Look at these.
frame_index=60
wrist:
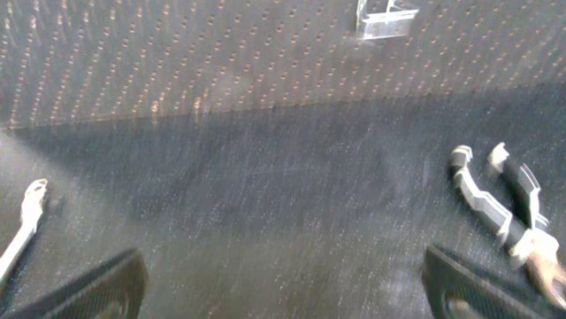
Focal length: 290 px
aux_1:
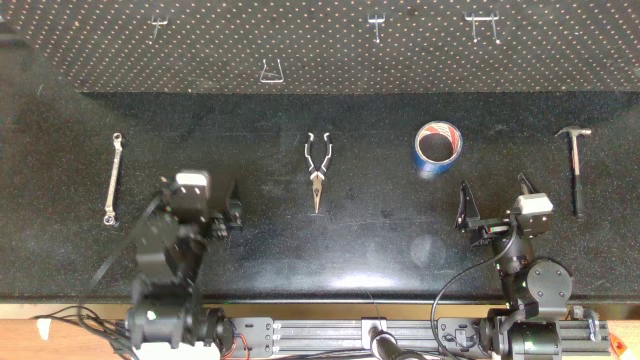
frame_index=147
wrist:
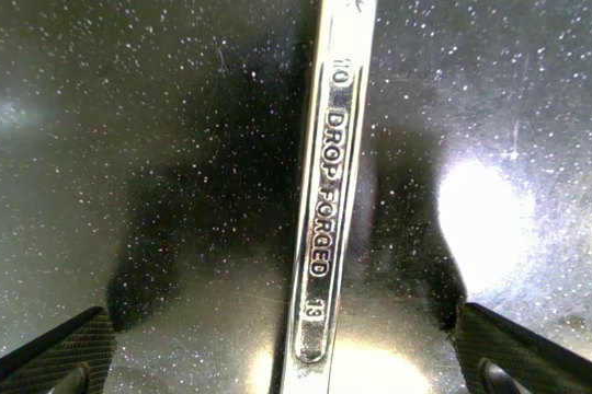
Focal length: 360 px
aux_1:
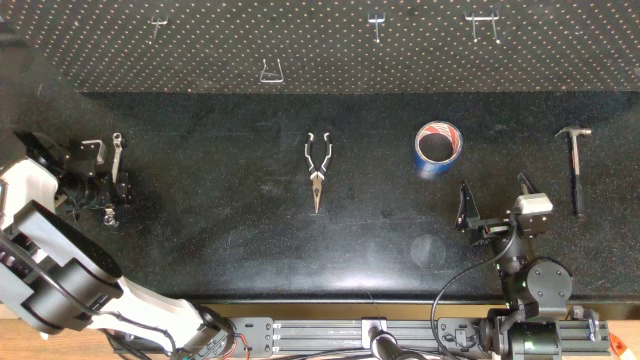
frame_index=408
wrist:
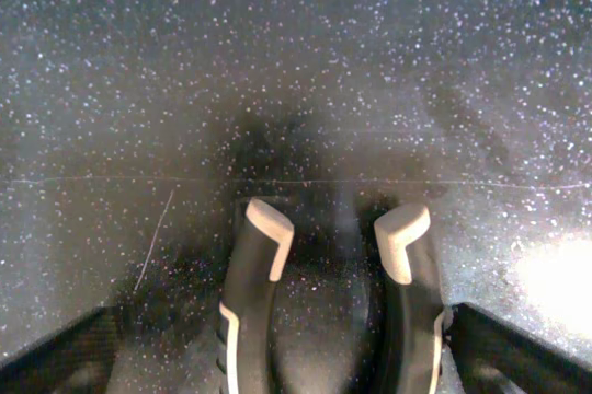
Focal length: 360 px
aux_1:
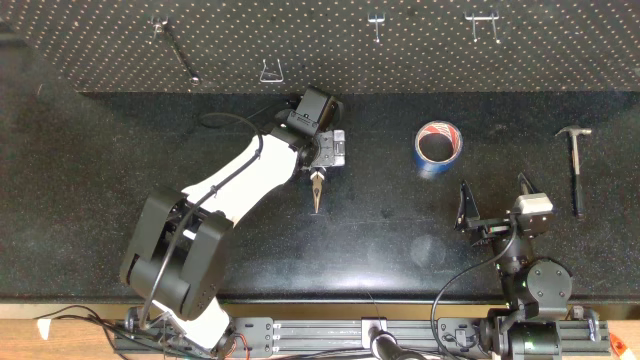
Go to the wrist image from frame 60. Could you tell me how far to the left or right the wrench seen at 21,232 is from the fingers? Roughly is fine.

244 mm left

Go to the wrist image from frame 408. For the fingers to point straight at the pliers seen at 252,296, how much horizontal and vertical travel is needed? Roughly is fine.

5 mm left, 19 mm up

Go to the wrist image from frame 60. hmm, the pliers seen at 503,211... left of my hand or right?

Right

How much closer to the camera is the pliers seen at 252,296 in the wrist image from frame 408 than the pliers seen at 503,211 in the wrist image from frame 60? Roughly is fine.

146 mm

